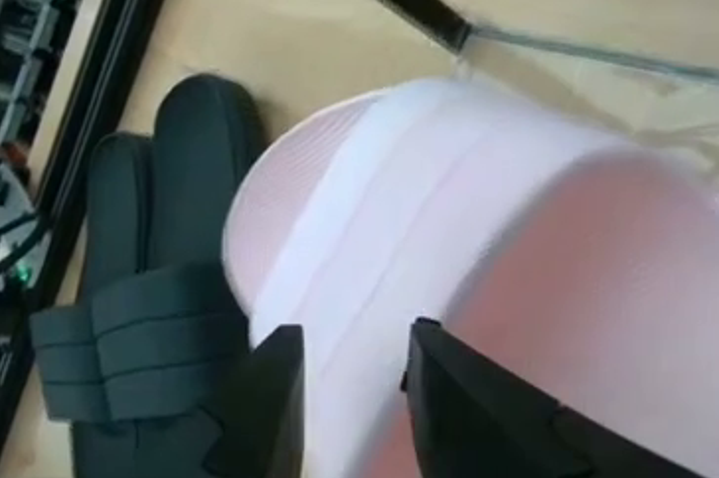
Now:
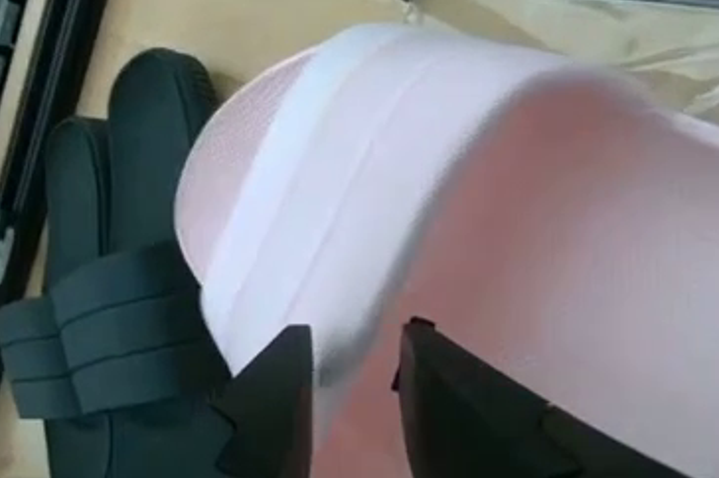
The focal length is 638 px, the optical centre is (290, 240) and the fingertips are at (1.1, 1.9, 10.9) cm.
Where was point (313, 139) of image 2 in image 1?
[369, 186]
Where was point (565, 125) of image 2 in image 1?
[611, 192]
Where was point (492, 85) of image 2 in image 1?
[548, 157]
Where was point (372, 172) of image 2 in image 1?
[427, 225]
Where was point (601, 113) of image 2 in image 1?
[646, 189]
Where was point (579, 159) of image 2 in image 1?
[622, 223]
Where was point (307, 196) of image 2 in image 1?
[361, 240]
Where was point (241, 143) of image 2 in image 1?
[297, 180]
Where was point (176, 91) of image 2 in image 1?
[224, 117]
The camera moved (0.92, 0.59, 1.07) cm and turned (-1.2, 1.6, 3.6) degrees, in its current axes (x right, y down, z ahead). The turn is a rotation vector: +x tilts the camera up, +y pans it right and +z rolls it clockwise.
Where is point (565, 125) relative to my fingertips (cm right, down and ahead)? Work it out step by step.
Same point in image 1: (611, 192)
Lens distortion: small
With the camera's turn undone = (611, 192) rotated by (1.2, -1.6, -3.6) degrees = (586, 160)
Shift in y = 160 - 125 = 35 px
Pixels from centre = 160 - 240 = -80 px
Depth = (focal length * move down - pixels from centre * move ahead) / shift = (638 * 0.59 - (-80) * 1.07) / 35 = (376.42 - (-85.6)) / 35 = 462.02 / 35 = 13.2 cm
Right of the camera = (x - centre x) * depth / focal length = (565 - 290) * 13.2 / 638 = 5.7 cm
Down from the camera = (y - centre y) * depth / focal length = (125 - 240) * 13.2 / 638 = -2.4 cm
Offset = (right, down, depth) - fingertips = (5.7, -2.4, 13.2) - (1.1, 1.9, 10.9) = (4.6, -4.3, 2.3) cm
Between the fingers? no
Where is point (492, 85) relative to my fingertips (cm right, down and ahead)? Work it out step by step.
Same point in image 1: (548, 157)
Lens distortion: small
With the camera's turn undone = (548, 157) rotated by (1.2, -1.6, -3.6) degrees = (522, 129)
Shift in y = 129 - 85 = 44 px
Pixels from centre = 129 - 240 = -111 px
Depth = (focal length * move down - pixels from centre * move ahead) / shift = (638 * 0.59 - (-111) * 1.07) / 44 = (376.42 - (-118.77)) / 44 = 495.19 / 44 = 11.3 cm
Right of the camera = (x - centre x) * depth / focal length = (492 - 290) * 11.3 / 638 = 3.6 cm
Down from the camera = (y - centre y) * depth / focal length = (85 - 240) * 11.3 / 638 = -2.7 cm
Offset = (right, down, depth) - fingertips = (3.6, -2.7, 11.3) - (1.1, 1.9, 10.9) = (2.5, -4.6, 0.4) cm
Between the fingers? no
